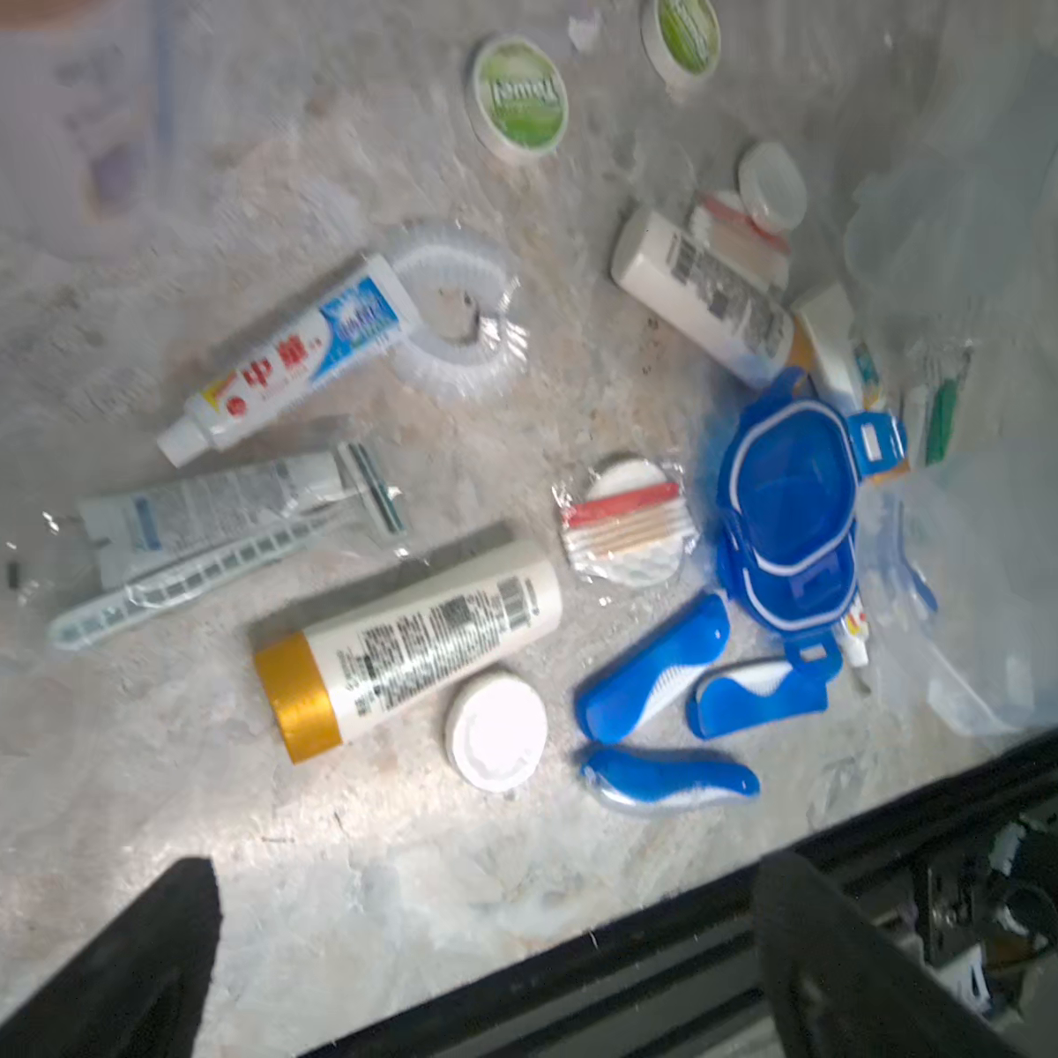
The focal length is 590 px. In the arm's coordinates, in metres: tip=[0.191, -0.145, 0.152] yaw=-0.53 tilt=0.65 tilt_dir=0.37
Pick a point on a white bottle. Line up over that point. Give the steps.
White bottle: at (357, 666)
Spot straight below the gripper: (327, 699)
Gap right in the picture ≈ 0.011 m
Gap up in the picture ≈ 0.010 m
Picture right, in the arm's axes = (cos(yaw), sin(yaw)) = (cos(-0.53), sin(-0.53)) = (0.863, -0.506)
Picture up, in the arm's axes = (-sin(yaw), cos(yaw)) = (0.506, 0.863)
Move = gap right * picture right + gap up * picture up = 0.011 * (0.863, -0.506) + 0.010 * (0.506, 0.863) = (0.015, 0.003) m
Goal = tip + move = (0.191, -0.145) + (0.015, 0.003) = (0.206, -0.142) m
Length of the move = sqrt(0.015^2 + 0.003^2) = 0.015 m
Lined up before the move (within 0.02 m)? 0.015 < 0.02, so yes
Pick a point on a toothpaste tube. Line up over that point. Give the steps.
Toothpaste tube: at (363, 317)
Spot straight below the gripper: (327, 699)
Gap right in the picture ≈ 0.014 m
Gap up in the picture ≈ 0.134 m
Picture right, in the arm's axes = (cos(yaw), sin(yaw)) = (cos(-0.53), sin(-0.53)) = (0.863, -0.506)
Picture up, in the arm's axes = (-sin(yaw), cos(yaw)) = (0.506, 0.863)
Move = gap right * picture right + gap up * picture up = 0.014 * (0.863, -0.506) + 0.134 * (0.506, 0.863) = (0.080, 0.109) m
Goal = tip + move = (0.191, -0.145) + (0.080, 0.109) = (0.271, -0.036) m
Length of the move = sqrt(0.080^2 + 0.109^2) = 0.135 m
Lined up before the move (within 0.02 m)? 0.135 >= 0.02, so no
